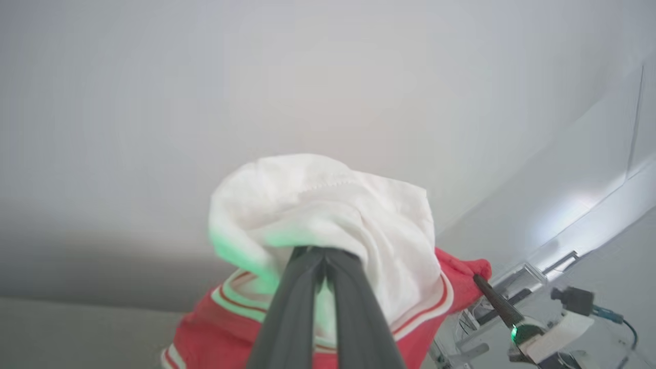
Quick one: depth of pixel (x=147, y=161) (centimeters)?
27.0 centimeters
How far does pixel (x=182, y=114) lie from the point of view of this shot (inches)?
9.9 inches
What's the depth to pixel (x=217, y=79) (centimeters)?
24.4 centimeters
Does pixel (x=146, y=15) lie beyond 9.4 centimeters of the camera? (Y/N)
Y
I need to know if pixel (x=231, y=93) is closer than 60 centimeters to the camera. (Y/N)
Y
